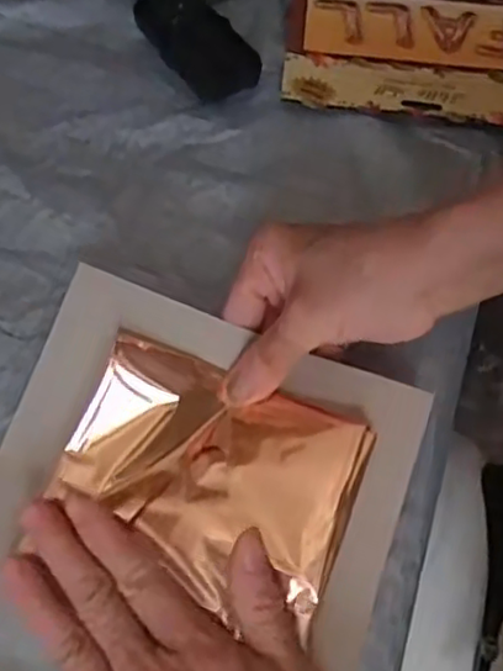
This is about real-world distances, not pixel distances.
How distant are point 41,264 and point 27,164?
79 millimetres

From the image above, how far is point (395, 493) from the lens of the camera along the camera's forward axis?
0.381m

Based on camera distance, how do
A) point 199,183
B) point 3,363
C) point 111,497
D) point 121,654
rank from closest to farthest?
point 121,654, point 111,497, point 3,363, point 199,183

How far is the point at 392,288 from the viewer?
0.357 m

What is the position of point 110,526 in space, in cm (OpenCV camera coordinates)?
(-6.4, 8.5, 36.0)

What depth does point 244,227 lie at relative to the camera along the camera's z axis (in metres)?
0.465

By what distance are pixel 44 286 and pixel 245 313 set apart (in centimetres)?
12.8

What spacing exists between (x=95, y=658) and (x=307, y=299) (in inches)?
6.94

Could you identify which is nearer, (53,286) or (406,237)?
(406,237)

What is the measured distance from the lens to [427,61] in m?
0.528

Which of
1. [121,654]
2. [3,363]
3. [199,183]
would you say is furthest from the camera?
[199,183]

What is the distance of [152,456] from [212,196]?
0.175 meters

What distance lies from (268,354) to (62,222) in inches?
6.78

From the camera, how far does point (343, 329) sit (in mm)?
362

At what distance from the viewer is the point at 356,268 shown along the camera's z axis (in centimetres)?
35.4

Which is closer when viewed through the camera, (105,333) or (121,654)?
(121,654)

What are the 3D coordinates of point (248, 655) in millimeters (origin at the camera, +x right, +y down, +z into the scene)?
(-1, 127, 328)

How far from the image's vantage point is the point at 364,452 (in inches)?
14.51

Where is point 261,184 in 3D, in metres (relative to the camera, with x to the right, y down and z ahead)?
(0.007, -0.097, 0.480)

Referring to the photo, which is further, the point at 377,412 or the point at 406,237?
the point at 377,412

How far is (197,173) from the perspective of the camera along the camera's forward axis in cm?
48.2

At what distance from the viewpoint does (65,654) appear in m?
0.339

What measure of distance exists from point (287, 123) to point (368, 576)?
284mm
